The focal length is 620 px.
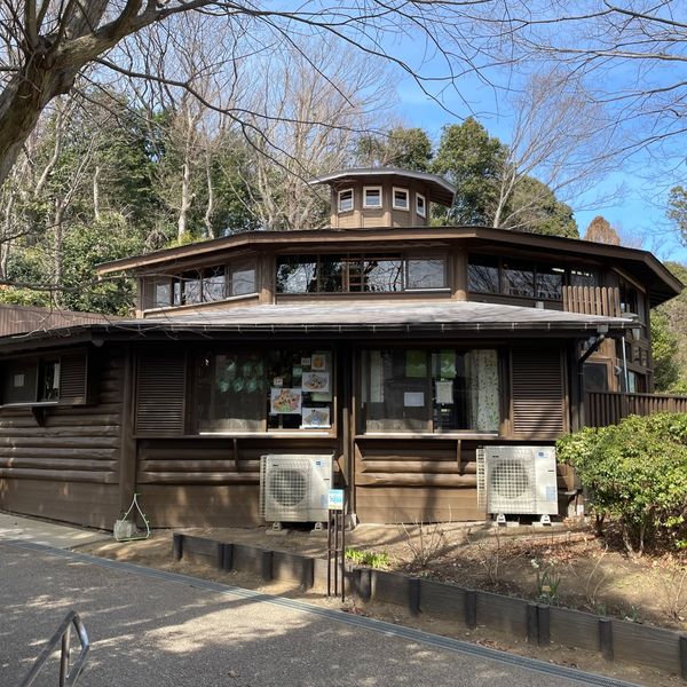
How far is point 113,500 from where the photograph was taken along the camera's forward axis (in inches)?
342

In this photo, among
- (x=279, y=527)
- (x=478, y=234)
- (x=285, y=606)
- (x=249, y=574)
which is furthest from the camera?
(x=478, y=234)

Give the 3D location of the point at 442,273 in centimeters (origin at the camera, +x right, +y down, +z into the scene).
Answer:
(197, -140, 1232)

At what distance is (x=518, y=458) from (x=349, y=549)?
2.74 metres

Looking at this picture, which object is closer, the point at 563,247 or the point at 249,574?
the point at 249,574

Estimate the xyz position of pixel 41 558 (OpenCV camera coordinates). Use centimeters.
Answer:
(-356, 253, 732)

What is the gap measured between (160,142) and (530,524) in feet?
22.0

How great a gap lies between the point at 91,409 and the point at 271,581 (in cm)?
451

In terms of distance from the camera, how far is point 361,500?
8.78m

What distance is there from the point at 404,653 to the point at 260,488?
4422mm

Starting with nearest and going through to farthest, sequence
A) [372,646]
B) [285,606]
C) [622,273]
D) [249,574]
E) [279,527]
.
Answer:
[372,646], [285,606], [249,574], [279,527], [622,273]

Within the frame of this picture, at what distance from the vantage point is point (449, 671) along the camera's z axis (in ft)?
13.4

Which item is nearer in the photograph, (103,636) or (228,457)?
(103,636)

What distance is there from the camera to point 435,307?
36.1ft

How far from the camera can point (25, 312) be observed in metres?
15.4

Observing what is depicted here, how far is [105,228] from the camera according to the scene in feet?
72.5

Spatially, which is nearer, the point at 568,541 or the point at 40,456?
the point at 568,541

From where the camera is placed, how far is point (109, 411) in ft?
29.5

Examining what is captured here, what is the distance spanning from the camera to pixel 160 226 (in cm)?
2955

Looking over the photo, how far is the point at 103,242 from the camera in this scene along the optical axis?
22422 millimetres

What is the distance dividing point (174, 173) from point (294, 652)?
2844cm

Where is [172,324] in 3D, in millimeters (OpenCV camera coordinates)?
(-2348, -259, 8508)

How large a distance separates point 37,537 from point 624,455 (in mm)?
7535
